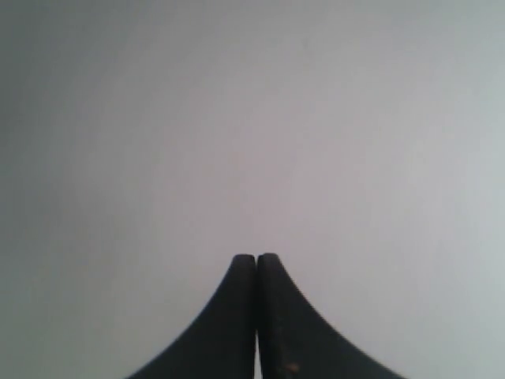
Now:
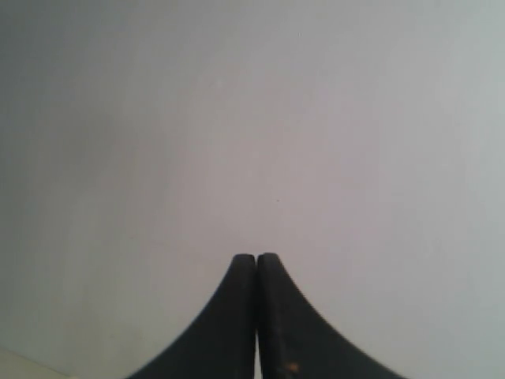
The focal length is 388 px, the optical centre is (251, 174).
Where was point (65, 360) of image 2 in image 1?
out of view
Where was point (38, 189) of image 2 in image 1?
out of view
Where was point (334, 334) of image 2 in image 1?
on the gripper
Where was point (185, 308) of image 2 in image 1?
out of view
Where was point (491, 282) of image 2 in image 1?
out of view
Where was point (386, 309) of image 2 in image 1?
out of view
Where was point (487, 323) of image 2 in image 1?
out of view
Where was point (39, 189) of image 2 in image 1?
out of view
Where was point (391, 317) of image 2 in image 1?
out of view
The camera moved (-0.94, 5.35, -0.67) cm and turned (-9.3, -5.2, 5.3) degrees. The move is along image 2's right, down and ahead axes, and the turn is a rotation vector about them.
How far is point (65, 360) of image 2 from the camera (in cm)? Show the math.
Match in image 1: out of view, so can't triangulate
Estimated depth: about 93.7 cm
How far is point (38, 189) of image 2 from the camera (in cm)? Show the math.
Match in image 1: out of view, so can't triangulate
Estimated depth: about 95.9 cm
